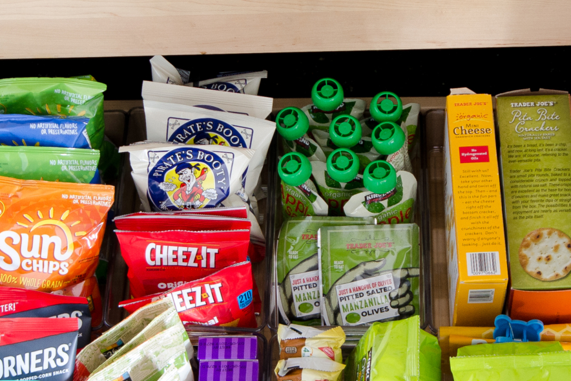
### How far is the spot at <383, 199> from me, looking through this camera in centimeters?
121.6 centimeters

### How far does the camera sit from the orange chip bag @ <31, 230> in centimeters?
116.9 centimeters

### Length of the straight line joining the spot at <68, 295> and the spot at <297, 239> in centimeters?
21.6 centimeters

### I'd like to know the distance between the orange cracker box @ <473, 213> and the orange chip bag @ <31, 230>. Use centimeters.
39.1 centimeters

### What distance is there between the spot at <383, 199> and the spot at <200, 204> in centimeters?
16.9 centimeters

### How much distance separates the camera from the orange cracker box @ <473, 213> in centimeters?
113.5 centimeters

